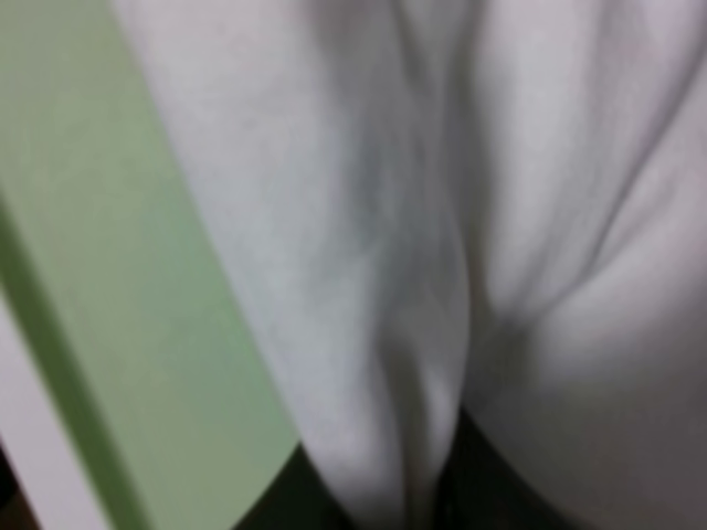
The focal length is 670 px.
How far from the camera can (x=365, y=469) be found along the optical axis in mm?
96

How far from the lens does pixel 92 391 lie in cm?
21.4

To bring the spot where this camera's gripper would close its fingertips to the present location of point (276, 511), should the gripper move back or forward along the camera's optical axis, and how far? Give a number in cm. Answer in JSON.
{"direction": "back", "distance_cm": 4.1}

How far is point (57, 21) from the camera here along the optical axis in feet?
0.613

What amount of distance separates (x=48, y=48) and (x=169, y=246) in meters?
0.064

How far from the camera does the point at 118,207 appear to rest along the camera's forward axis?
195 mm

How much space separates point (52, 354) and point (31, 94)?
0.265ft

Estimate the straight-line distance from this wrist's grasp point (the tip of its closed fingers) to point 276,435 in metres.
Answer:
0.088

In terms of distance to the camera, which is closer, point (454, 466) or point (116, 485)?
point (454, 466)

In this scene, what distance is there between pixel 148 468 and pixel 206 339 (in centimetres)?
5.1

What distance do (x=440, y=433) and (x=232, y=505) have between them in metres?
0.133

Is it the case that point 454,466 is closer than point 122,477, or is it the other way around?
point 454,466

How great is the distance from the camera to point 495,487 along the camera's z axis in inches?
3.43

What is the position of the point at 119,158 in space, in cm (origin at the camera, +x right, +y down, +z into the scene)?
(-6.8, -3.1, 19.1)

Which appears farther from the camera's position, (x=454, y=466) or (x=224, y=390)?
(x=224, y=390)

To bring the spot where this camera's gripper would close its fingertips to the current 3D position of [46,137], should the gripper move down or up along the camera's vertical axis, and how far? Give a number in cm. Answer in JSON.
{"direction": "up", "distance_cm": 6.8}

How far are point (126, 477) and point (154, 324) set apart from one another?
0.183 feet

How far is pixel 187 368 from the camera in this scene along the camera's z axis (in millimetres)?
204

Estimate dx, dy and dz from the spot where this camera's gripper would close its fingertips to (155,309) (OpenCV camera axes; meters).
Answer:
(-0.065, -0.018, 0.077)

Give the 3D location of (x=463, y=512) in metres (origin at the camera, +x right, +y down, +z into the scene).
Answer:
(0.013, 0.030, 0.082)

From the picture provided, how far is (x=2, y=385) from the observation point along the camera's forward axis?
0.724 feet

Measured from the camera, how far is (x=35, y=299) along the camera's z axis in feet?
0.693

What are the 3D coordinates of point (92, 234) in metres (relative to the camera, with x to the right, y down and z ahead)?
(-0.079, -0.010, 0.199)

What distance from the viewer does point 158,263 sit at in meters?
0.197

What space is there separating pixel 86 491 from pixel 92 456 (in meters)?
0.014
